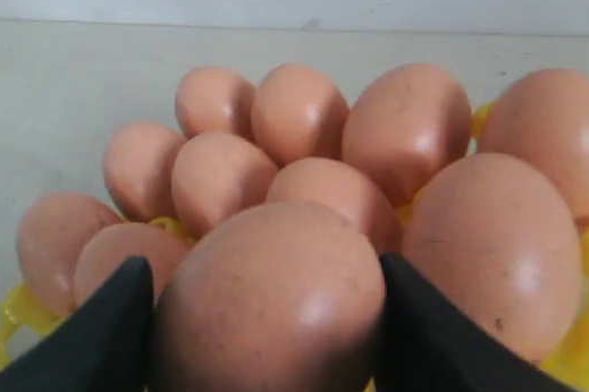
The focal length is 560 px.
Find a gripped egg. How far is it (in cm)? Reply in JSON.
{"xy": [266, 324], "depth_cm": 8.9}
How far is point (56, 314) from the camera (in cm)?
21.7
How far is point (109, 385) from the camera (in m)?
0.086
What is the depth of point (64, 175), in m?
0.400
